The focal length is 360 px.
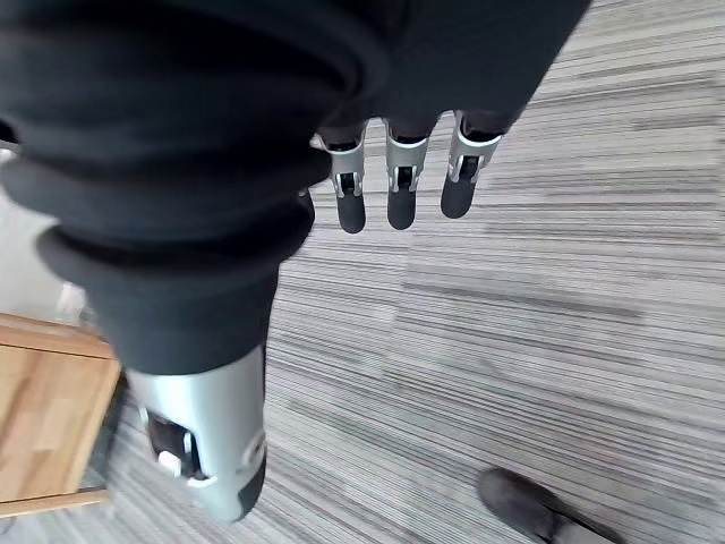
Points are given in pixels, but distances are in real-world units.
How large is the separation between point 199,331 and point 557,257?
0.660m

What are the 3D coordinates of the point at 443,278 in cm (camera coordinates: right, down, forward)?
(18.9, -2.1, 68.9)

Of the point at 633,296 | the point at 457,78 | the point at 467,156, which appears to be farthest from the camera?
the point at 633,296

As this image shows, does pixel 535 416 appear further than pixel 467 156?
Yes

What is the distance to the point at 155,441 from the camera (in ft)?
0.254

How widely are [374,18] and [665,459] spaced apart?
638mm

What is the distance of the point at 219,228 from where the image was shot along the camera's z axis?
0.183ft

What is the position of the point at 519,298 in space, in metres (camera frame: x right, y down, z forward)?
(0.296, 0.016, 0.610)

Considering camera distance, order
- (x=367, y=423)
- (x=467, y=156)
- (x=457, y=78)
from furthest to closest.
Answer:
1. (x=367, y=423)
2. (x=467, y=156)
3. (x=457, y=78)

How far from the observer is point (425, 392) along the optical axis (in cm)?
63.7

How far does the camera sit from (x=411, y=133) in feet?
0.453

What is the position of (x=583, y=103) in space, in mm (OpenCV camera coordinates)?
(439, -342, 660)

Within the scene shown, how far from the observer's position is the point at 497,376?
0.589 meters

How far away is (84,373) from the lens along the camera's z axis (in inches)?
35.08

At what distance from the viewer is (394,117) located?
8.5 cm

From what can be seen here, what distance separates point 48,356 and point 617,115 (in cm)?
127.0

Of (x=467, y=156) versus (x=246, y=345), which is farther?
(x=467, y=156)

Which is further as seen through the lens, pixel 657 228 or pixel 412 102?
pixel 657 228

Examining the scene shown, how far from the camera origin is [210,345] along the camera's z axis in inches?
2.67

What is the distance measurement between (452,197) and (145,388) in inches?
5.71

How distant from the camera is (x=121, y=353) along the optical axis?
0.068 m

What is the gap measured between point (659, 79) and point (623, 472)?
0.637 m

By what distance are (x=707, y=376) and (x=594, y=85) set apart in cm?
52.8
